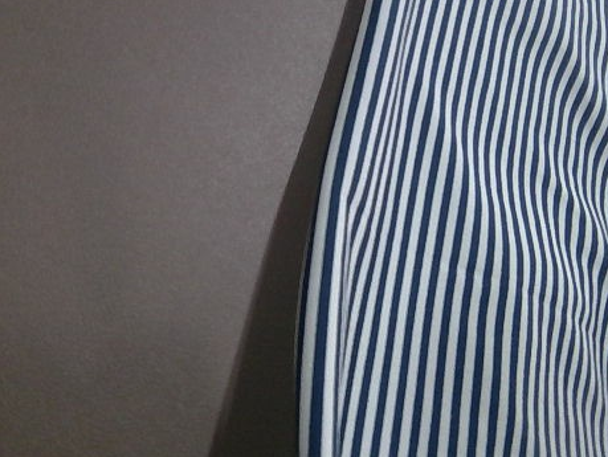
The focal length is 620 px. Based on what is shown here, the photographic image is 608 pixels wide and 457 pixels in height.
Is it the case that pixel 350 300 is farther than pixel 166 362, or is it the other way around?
pixel 350 300

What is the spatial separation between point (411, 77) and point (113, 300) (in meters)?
0.127

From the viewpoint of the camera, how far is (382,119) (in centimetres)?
20.4

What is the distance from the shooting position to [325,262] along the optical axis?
16.6 centimetres

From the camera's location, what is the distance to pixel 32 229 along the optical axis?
0.146 metres

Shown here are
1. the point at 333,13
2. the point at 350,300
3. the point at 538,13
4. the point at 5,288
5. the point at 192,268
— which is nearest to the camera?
the point at 5,288

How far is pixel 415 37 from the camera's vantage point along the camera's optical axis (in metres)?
0.223

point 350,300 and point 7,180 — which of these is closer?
point 7,180

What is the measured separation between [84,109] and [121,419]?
8.0 centimetres

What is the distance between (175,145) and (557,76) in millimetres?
167

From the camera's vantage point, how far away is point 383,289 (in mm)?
193

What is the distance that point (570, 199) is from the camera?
0.247 metres

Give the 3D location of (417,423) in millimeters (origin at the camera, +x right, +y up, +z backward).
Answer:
(35, -59, -188)

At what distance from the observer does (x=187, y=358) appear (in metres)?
0.161

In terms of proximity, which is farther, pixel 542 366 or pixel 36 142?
pixel 542 366

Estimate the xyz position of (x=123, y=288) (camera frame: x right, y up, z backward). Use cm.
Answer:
(-4.6, -1.5, -15.6)

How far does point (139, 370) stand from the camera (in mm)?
154

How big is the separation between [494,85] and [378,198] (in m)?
0.077

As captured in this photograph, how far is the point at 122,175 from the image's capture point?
0.528 ft

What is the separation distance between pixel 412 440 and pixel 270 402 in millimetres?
47

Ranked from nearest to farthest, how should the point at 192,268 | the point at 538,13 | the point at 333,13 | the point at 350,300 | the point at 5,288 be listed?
the point at 5,288 < the point at 192,268 < the point at 350,300 < the point at 333,13 < the point at 538,13

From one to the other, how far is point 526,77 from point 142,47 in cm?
15.4

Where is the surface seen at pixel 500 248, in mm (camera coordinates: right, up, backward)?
(66, -7, -212)
